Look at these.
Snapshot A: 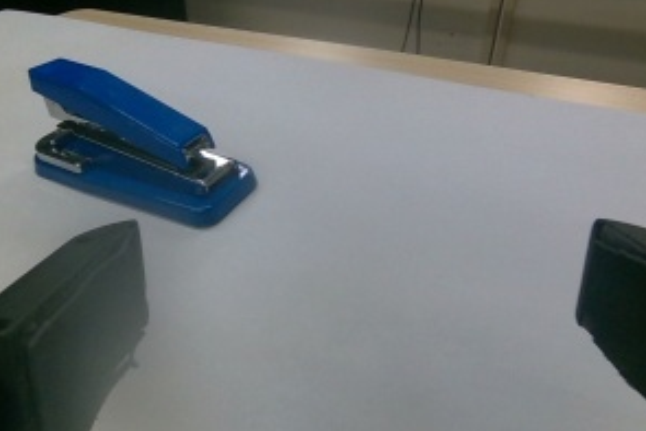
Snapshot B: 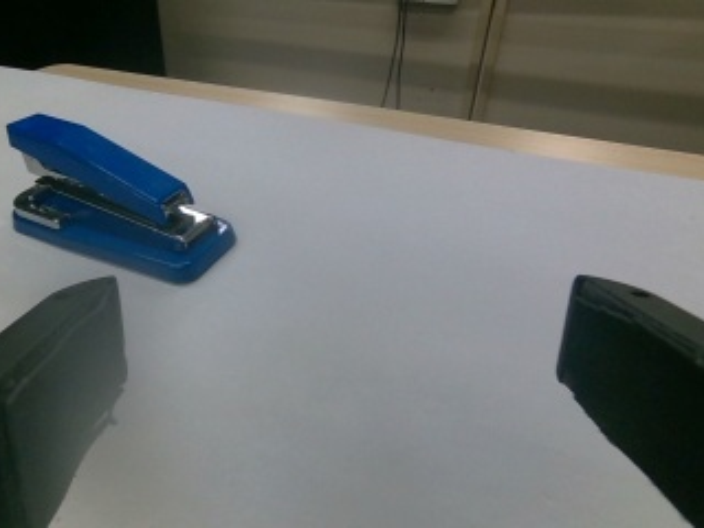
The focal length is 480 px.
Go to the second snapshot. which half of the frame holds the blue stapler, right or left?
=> left
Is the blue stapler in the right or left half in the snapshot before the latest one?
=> left
